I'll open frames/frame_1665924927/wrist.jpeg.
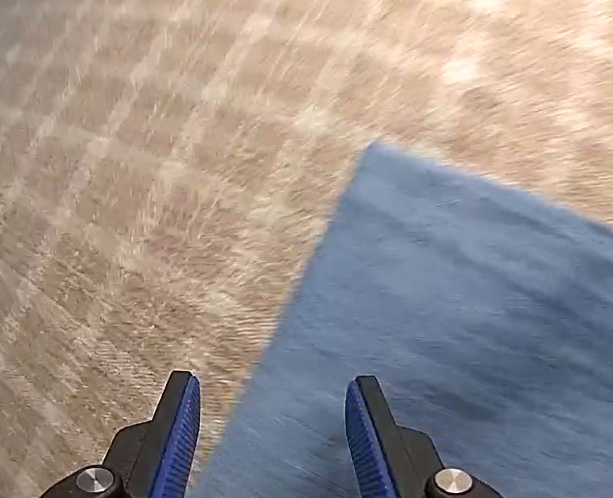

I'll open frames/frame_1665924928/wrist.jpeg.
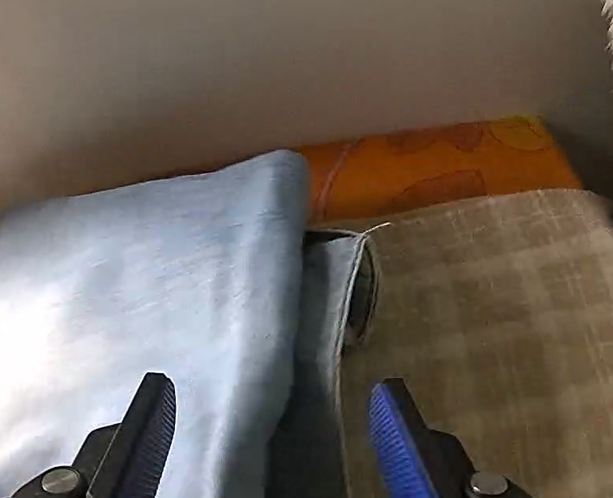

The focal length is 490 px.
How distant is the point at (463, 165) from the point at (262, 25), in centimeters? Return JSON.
{"result_cm": 14.5}
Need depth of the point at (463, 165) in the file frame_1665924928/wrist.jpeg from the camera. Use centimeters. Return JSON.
{"result_cm": 29.1}
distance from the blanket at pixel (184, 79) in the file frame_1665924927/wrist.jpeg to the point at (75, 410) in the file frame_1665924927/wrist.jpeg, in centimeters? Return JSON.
{"result_cm": 12.3}
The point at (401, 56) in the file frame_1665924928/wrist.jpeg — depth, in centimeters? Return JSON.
{"result_cm": 26.9}
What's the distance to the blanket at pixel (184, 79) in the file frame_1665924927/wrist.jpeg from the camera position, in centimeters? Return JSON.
{"result_cm": 16.8}
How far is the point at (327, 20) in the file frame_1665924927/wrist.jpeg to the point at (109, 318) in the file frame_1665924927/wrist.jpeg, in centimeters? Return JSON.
{"result_cm": 12.6}
